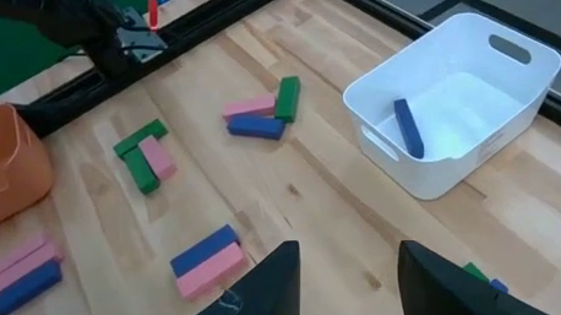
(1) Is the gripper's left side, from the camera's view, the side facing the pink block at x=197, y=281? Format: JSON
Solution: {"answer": "yes"}
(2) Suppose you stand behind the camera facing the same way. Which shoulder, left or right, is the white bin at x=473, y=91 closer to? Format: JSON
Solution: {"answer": "right"}
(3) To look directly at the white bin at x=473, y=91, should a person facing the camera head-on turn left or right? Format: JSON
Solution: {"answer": "left"}
